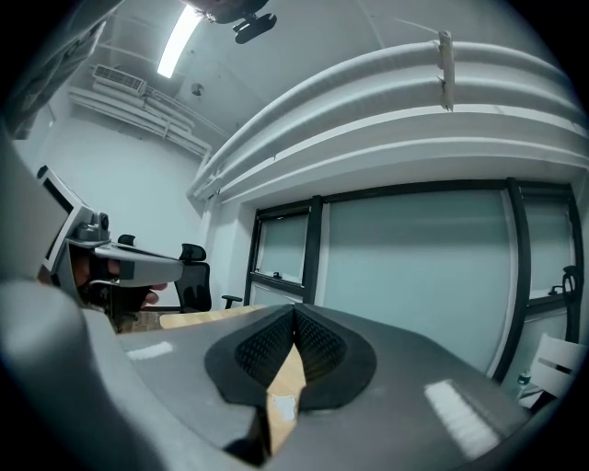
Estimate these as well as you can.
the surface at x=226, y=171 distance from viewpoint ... 4.3 feet
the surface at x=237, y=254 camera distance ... 5.2 feet
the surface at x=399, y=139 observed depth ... 2.1 feet
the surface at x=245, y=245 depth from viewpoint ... 5.5 feet
